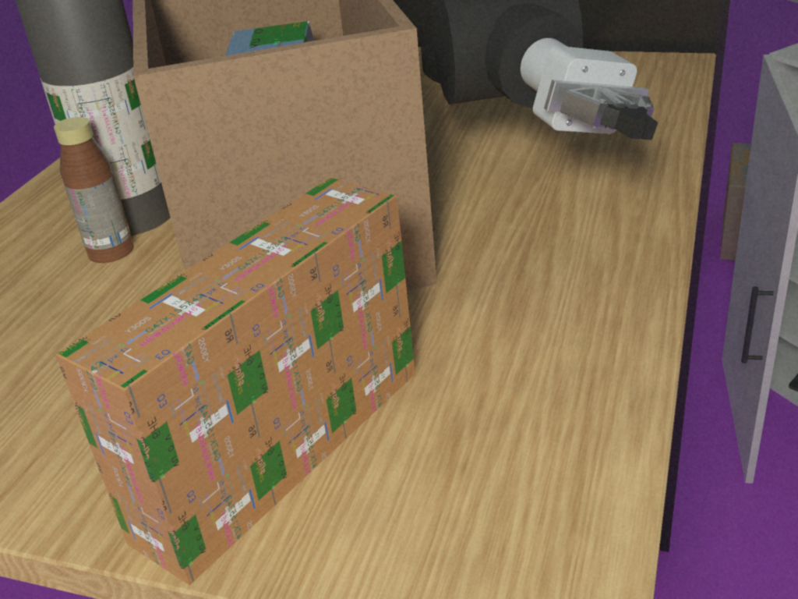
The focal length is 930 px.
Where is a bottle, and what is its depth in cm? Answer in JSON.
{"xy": [93, 193], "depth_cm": 82.7}
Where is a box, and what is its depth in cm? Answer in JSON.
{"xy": [245, 373], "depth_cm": 53.3}
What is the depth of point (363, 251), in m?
0.593
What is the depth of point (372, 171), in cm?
71.7
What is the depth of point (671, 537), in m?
1.731
